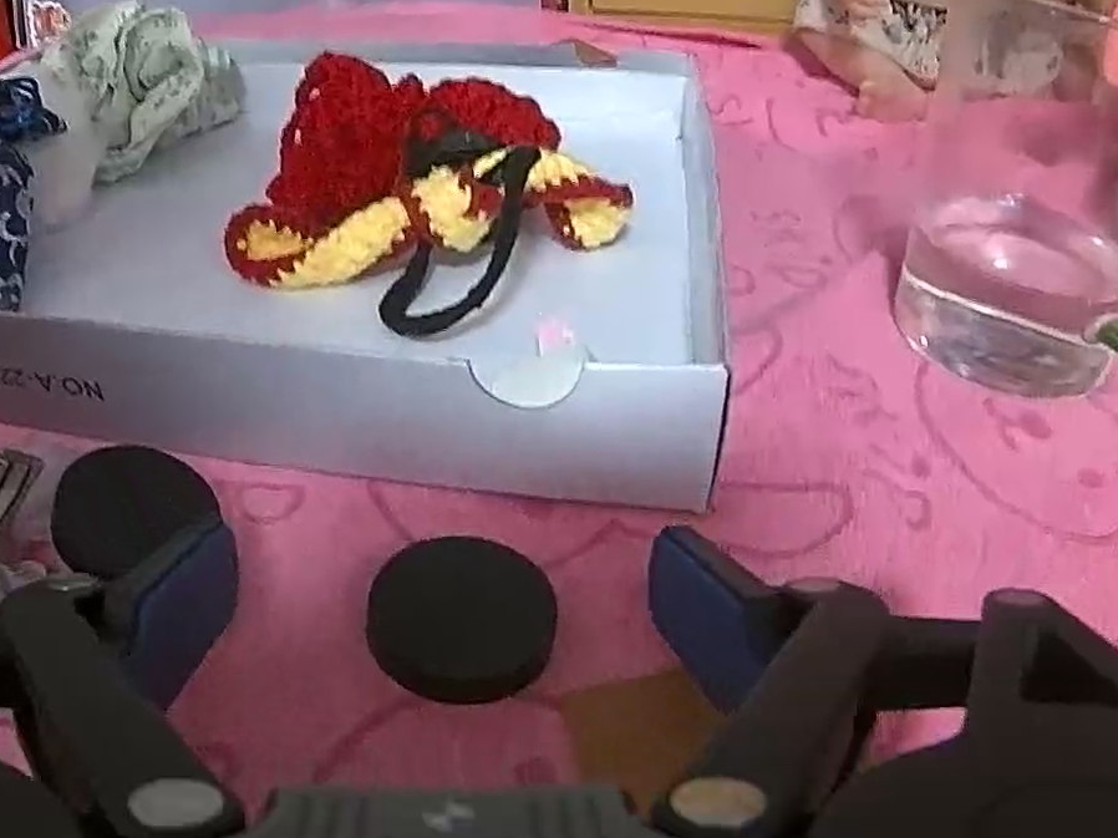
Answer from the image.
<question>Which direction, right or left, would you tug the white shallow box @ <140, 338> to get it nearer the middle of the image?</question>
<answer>right</answer>
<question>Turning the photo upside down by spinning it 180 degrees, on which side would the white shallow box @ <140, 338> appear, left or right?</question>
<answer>right</answer>
